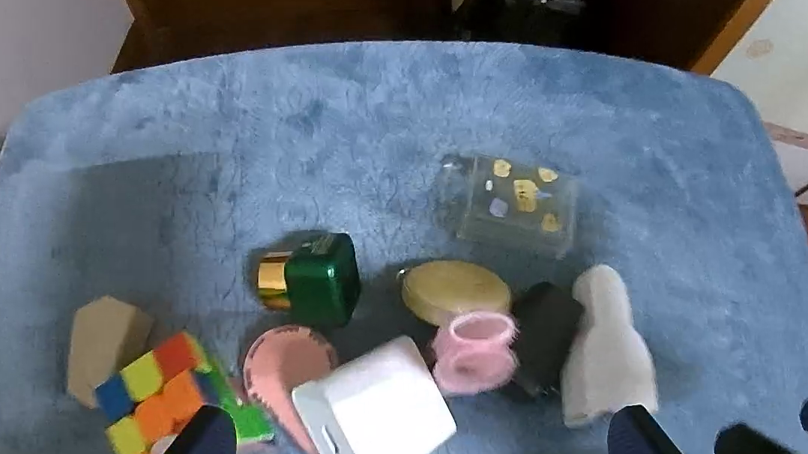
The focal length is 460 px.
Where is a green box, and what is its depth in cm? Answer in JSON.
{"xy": [316, 279], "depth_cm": 20.3}
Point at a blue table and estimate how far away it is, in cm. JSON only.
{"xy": [678, 197], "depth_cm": 28.1}
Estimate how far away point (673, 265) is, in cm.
26.5
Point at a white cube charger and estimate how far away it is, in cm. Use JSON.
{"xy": [375, 422], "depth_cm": 18.2}
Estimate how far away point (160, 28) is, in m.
1.09
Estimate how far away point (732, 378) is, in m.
0.25
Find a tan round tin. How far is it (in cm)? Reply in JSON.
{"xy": [453, 288], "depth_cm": 23.1}
